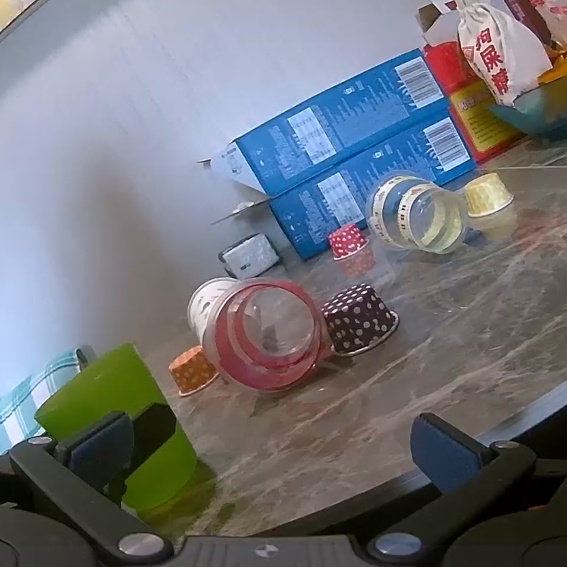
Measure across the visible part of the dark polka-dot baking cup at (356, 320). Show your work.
Actual size ~ 4.2 cm
Edges: (328, 336), (385, 304)
Size in the image = sqrt((385 - 328)**2 + (336 - 304)**2) = 65 px
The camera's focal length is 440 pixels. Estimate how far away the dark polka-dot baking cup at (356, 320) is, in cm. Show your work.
Distance from the camera = focal length * actual size / size in the image = 440 * 4.2 / 65 = 28.4 cm
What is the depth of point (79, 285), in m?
0.931
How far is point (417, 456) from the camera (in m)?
0.121
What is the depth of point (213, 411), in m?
0.318
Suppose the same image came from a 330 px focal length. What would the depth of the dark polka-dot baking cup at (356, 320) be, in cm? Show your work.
Distance from the camera = focal length * actual size / size in the image = 330 * 4.2 / 65 = 21.3 cm
